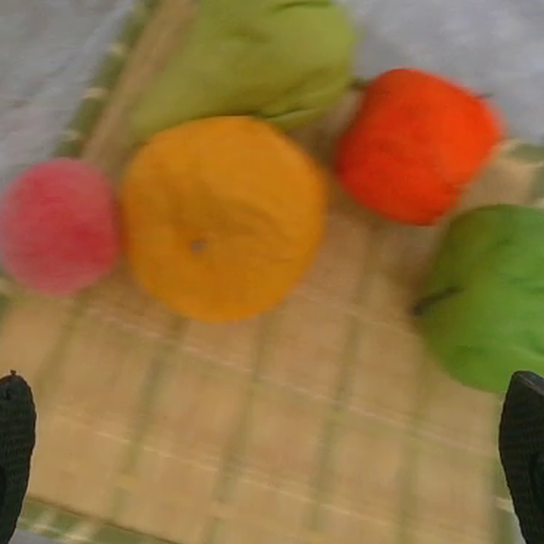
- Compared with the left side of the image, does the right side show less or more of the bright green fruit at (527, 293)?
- more
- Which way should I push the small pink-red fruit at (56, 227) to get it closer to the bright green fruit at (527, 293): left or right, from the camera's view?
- right
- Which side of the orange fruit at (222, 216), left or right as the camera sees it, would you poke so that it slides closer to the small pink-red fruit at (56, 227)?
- right
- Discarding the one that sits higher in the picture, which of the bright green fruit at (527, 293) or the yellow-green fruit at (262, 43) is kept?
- the bright green fruit
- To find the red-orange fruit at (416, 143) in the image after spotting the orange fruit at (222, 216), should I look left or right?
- right
